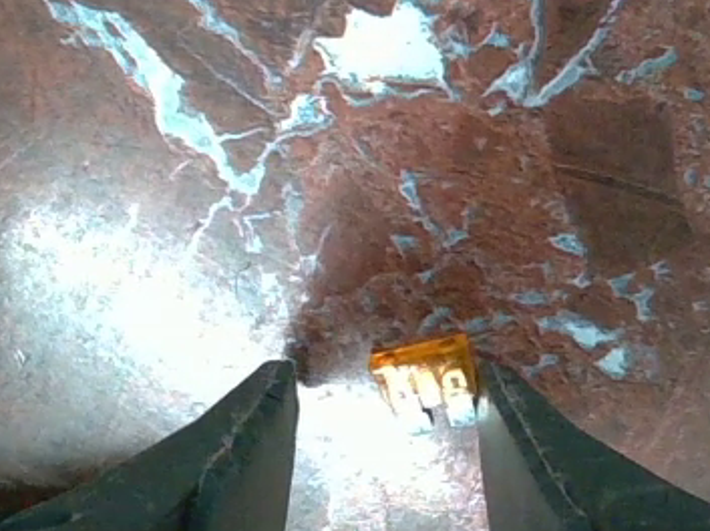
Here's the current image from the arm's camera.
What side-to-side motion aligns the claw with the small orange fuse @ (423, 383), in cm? About 1.2 centimetres right, I think.
